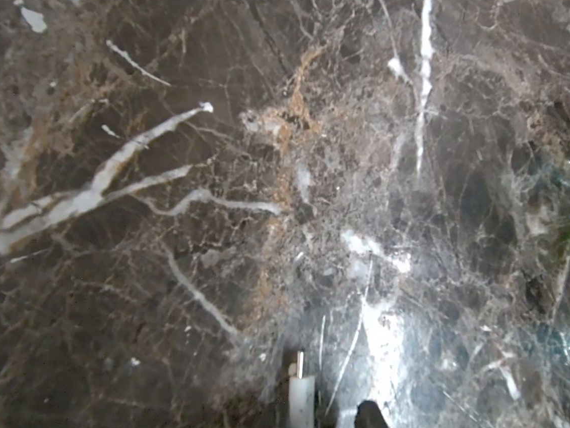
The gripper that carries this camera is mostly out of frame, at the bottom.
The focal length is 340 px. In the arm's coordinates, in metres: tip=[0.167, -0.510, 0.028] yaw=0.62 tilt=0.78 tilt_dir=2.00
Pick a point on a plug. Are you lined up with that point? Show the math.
Plug: at (301, 391)
Going straight down, the gripper lands at: (314, 409)
Error right in the picture ≈ -0.004 m
Error up in the picture ≈ 0.004 m
Picture right, in the arm's axes = (cos(yaw), sin(yaw)) = (cos(0.62), sin(0.62)) = (0.814, 0.581)
Picture up, in the arm's axes = (-sin(yaw), cos(yaw)) = (-0.581, 0.814)
Move = error right * picture right + error up * picture up = -0.004 * (0.814, 0.581) + 0.004 * (-0.581, 0.814) = (-0.006, 0.001) m
New position = tip + move = (0.167, -0.510) + (-0.006, 0.001) = (0.161, -0.509) m
Distance to move = sqrt((-0.006)^2 + 0.001^2) = 0.006 m
Lined up (within 0.02 m)? 0.006 < 0.02, so yes
